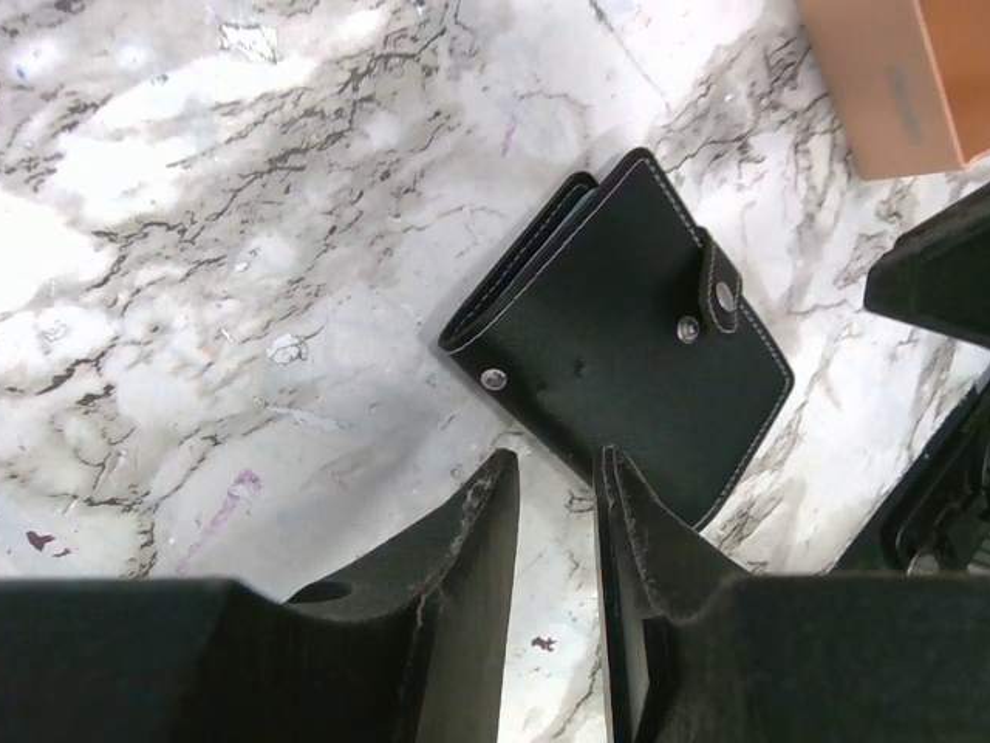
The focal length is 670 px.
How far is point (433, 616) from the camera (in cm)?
7.1
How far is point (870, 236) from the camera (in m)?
0.292
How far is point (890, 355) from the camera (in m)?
0.313
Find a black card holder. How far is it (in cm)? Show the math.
Position in the image: (607, 333)
Opposite edges: (551, 448), (723, 253)
Apparent span = √((723 - 551)² + (448 - 253)²) = 260 px
True span ≈ 8.0 cm
Depth = focal length · true span / apparent span = 670 · 8.0 / 260 = 20.6 cm
